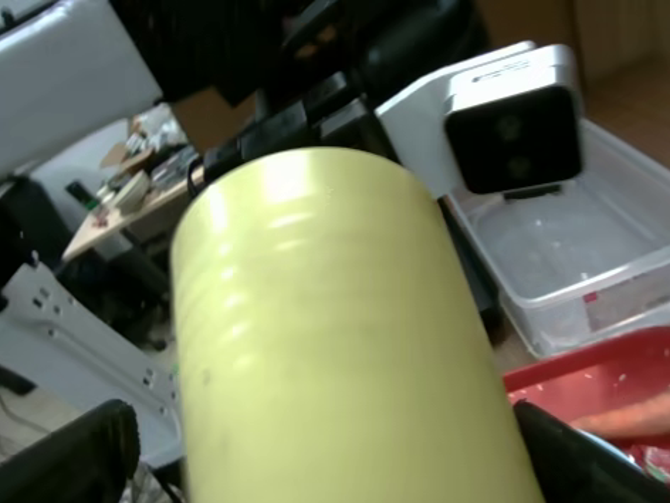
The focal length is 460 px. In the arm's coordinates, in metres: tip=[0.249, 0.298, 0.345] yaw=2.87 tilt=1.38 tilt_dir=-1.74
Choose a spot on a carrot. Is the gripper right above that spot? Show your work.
Carrot: pixel (657, 405)
Spot straight below the gripper: below the picture
Offset right in the picture ≈ 0.134 m
Offset up in the picture ≈ 0.164 m
Picture right, in the arm's axes = (cos(yaw), sin(yaw)) = (cos(2.87), sin(2.87)) = (-0.963, 0.268)
Picture up, in the arm's axes = (-sin(yaw), cos(yaw)) = (-0.268, -0.963)
Move = offset right × picture right + offset up × picture up = 0.134 × (-0.963, 0.268) + 0.164 × (-0.268, -0.963) = (-0.173, -0.122) m
Goal = tip + move = (0.249, 0.298) + (-0.173, -0.122) = (0.076, 0.176) m
Length of the move = √((-0.173)² + (-0.122)²) = 0.212 m
Lined up (within 0.02 m)? 0.212 ≥ 0.02, so no
